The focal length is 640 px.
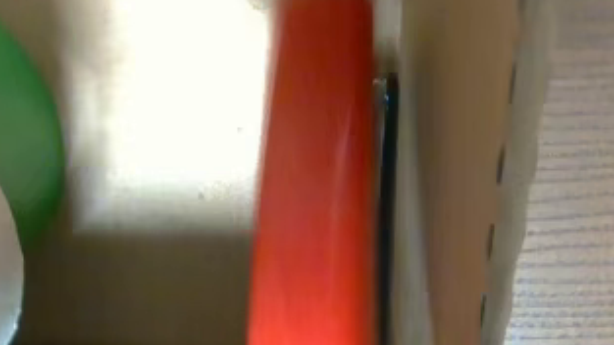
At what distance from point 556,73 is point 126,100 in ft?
0.387

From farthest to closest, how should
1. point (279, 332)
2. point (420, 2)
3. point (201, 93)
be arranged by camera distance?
point (201, 93) > point (420, 2) > point (279, 332)

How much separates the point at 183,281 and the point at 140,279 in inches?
0.51

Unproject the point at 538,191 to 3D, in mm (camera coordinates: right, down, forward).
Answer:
(67, 5, 182)

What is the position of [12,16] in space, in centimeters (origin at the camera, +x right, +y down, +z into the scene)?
(-7.8, -4.1, 17.2)

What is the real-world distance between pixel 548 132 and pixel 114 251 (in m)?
0.130

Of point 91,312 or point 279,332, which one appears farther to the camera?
point 91,312

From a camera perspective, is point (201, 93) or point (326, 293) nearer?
point (326, 293)

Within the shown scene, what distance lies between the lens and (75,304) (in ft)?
0.636

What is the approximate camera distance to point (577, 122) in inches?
6.97

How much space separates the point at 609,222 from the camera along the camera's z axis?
185 mm

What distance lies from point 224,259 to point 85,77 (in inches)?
2.55

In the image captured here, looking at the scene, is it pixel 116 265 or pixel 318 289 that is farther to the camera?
pixel 116 265

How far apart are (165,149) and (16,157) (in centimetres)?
4.3

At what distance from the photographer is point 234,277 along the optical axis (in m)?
0.191

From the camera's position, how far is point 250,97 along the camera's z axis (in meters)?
0.177

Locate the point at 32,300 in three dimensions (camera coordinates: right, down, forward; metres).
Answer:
(-0.084, 0.039, 0.194)

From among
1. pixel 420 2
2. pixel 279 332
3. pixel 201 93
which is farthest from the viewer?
pixel 201 93

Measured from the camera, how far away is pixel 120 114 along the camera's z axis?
179 millimetres

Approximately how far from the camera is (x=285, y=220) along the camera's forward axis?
96 millimetres

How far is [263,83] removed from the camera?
176 millimetres

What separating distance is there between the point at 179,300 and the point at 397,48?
0.099m

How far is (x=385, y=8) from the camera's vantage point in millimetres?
168
